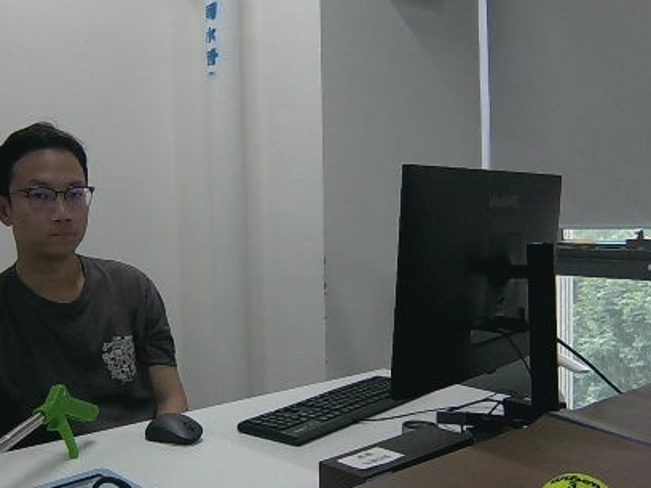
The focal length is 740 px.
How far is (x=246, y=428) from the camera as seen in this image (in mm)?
1277

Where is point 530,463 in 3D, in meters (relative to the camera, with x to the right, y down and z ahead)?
(0.232, 0.249, 0.847)

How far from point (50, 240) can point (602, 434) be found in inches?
39.95

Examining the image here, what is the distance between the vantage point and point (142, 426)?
52.68 inches

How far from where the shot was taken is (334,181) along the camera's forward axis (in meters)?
2.420

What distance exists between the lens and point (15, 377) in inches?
54.80

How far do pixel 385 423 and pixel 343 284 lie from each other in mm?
1139

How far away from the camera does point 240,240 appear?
8.479 ft

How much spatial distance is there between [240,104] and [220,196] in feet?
1.077

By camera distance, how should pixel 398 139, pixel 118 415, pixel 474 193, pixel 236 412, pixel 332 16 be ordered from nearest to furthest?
pixel 474 193 → pixel 236 412 → pixel 118 415 → pixel 332 16 → pixel 398 139

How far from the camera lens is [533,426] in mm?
983

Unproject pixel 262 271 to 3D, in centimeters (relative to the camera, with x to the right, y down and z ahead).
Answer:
(-22.0, 9.7, 257.3)

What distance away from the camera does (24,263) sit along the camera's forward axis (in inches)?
56.91

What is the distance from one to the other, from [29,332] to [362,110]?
1.432 meters

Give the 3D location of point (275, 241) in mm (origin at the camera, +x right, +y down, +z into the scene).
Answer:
(-172, -8, 2528)

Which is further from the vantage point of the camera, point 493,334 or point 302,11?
point 302,11

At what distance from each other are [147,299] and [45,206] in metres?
0.344

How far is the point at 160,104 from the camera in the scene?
2664 mm

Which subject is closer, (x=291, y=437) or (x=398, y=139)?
(x=291, y=437)

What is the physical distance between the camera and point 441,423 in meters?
1.254

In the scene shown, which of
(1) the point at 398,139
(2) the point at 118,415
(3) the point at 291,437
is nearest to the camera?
(3) the point at 291,437

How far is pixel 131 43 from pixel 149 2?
0.170 m

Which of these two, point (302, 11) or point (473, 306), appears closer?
point (473, 306)
